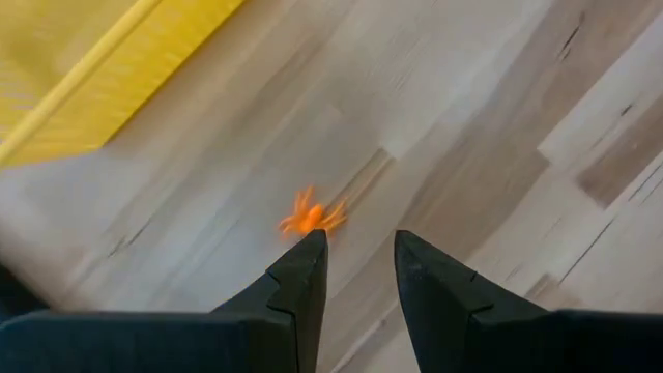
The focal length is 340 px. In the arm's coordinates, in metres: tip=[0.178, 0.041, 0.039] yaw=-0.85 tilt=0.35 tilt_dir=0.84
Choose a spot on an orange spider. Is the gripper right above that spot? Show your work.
Orange spider: pixel (309, 217)
Where the gripper would land: (360, 228)
Offset right in the image ≈ -0.025 m
Offset up in the image ≈ 0.006 m
Image right, in the arm's axes = (cos(yaw), sin(yaw)) = (cos(-0.85), sin(-0.85)) = (0.660, -0.751)
Image up, in the arm's axes = (-sin(yaw), cos(yaw)) = (0.751, 0.660)
Move = offset right · image right + offset up · image up = -0.025 · (0.660, -0.751) + 0.006 · (0.751, 0.660) = (-0.012, 0.023) m
Goal = tip + move = (0.178, 0.041) + (-0.012, 0.023) = (0.166, 0.064) m
Distance to move = √((-0.012)² + 0.023²) = 0.026 m
Lined up (within 0.02 m)? 0.026 ≥ 0.02, so no
